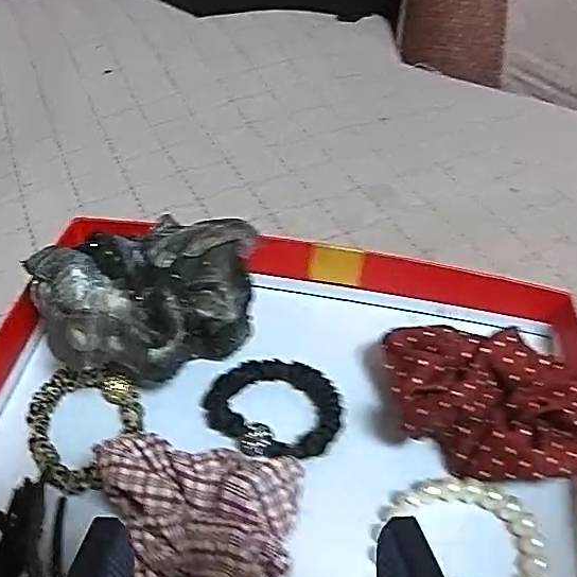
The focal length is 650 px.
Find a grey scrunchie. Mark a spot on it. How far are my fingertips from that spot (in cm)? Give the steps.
Where the fingertips would meet: at (257, 535), depth ≈ 13.1 cm
Grey scrunchie: at (145, 306), depth ≈ 26.5 cm
Ahead = object depth - fingertip depth = 26.5 - 13.1 = 13.4 cm
Right of the fingertips ≈ -4.6 cm
Down from the fingertips ≈ -5.9 cm
Total distance = sqrt(ahead^2 + right^2 + down^2) = sqrt(13.4^2 + (-4.6)^2 + (-5.9)^2) = 15.3 cm
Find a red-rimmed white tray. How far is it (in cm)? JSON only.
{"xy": [431, 273], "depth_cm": 31.4}
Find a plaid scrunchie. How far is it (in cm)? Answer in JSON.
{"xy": [204, 549], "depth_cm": 20.7}
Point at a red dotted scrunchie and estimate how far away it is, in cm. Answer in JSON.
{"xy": [497, 400], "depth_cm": 27.0}
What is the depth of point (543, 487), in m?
0.255
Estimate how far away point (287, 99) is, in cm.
48.5
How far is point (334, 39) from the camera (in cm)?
56.3
